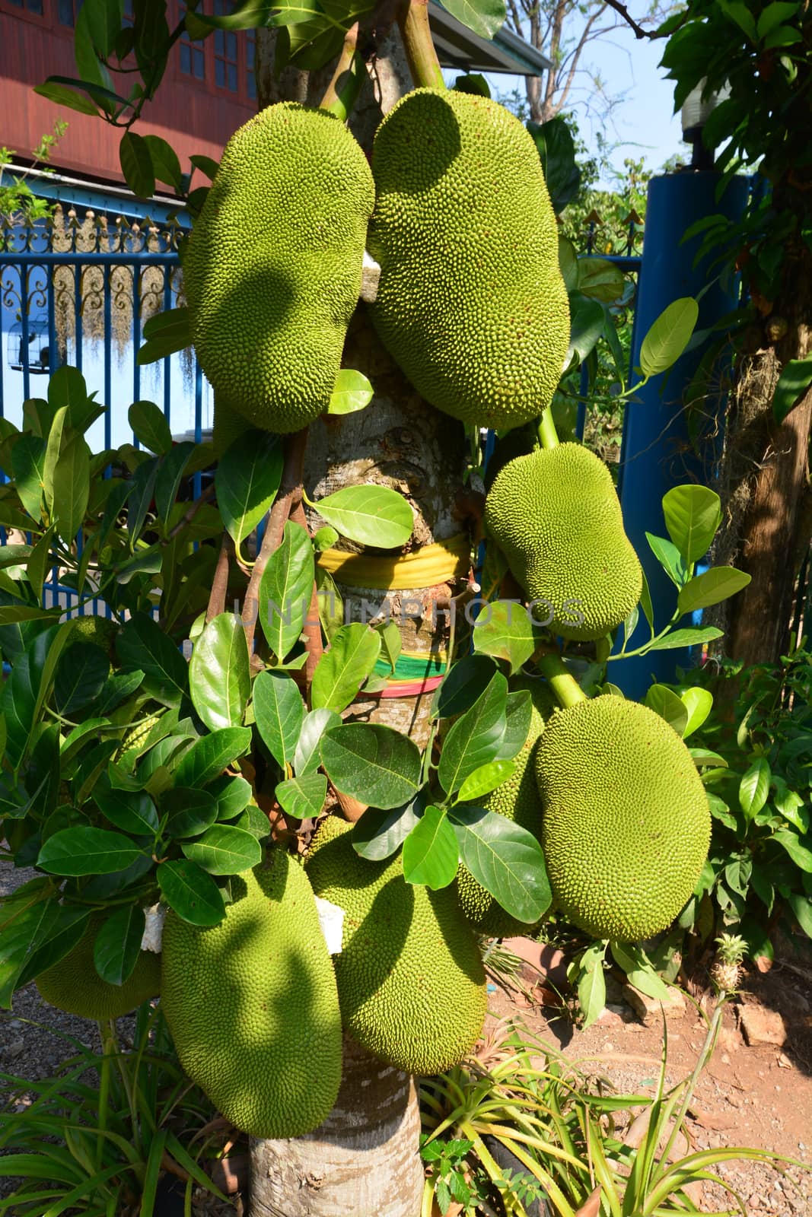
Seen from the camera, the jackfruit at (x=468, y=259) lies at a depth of 159 centimeters.
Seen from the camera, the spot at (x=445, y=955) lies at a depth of 170 centimeters.
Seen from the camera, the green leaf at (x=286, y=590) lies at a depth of 163 centimeters.
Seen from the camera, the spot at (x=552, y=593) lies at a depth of 172 centimeters.
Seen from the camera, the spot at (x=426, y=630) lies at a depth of 188 centimeters.
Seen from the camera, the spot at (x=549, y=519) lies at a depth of 173 centimeters.
